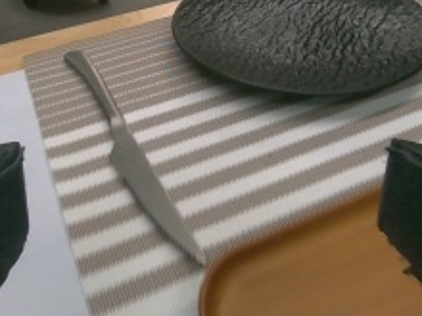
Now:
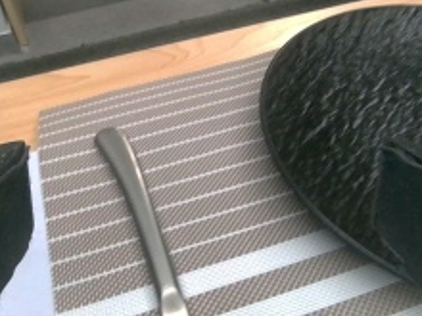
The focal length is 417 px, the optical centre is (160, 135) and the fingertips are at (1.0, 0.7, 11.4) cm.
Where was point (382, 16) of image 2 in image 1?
out of view
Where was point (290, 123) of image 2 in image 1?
[194, 31]
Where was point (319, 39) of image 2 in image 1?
out of view
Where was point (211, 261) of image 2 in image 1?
[144, 106]
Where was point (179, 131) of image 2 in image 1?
[122, 50]
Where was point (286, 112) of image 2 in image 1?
[191, 26]
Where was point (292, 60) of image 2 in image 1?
[195, 1]
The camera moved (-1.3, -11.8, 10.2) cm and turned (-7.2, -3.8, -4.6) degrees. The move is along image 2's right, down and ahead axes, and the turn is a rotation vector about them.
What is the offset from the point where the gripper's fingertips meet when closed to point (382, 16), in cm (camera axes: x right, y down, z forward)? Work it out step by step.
Same point in image 1: out of view, so can't triangulate
Estimated depth ≈ 27.5 cm
Right of the camera ≈ 14.8 cm
Down from the camera ≈ -7.9 cm
Offset = (right, down, depth) − fingertips = (14.8, -7.9, 27.5) − (1.0, 0.7, 11.4) = (13.8, -8.6, 16.1) cm
Between the fingers? no
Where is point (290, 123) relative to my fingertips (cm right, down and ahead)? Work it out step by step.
Same point in image 1: (194, 31)
Lens distortion: small
Corrected for the turn = (194, 31) rotated by (7.2, 3.8, 4.6) degrees = (235, -23)
Parallax in y = -23 − 123 = -146 px
Pixels from centre = -23 − 135 = -158 px
Depth = (focal length × move down − pixels from centre × move ahead) / parallax = (417 × (-11.8) − (-158) × 10.2) / (-146) = (-4920.6 − (-1611.6)) / (-146) = -3309 / (-146) = 22.7 cm
Right of the camera = (x − centre x) × depth / focal length = (290 − 160) × 22.7 / 417 = 7.1 cm
Down from the camera = (y − centre y) × depth / focal length = (123 − 135) × 22.7 / 417 = -0.7 cm
Offset = (right, down, depth) − fingertips = (7.1, -0.7, 22.7) − (1.0, 0.7, 11.4) = (6.1, -1.4, 11.3) cm
Between the fingers? no
